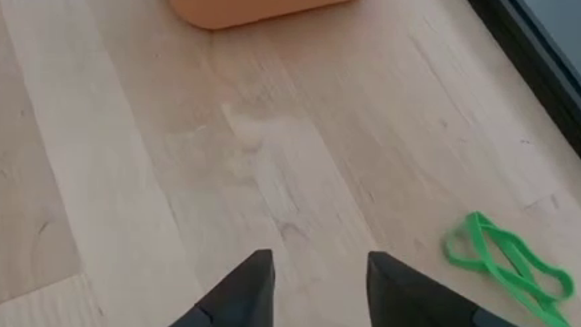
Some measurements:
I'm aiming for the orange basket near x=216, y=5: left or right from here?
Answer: Left
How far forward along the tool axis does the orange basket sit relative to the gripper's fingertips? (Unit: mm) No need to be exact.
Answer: 163 mm
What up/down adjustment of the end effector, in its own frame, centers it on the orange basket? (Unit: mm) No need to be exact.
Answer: Up 70 mm
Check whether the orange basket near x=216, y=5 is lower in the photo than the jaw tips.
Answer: No
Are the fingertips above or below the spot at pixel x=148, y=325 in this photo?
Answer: Above
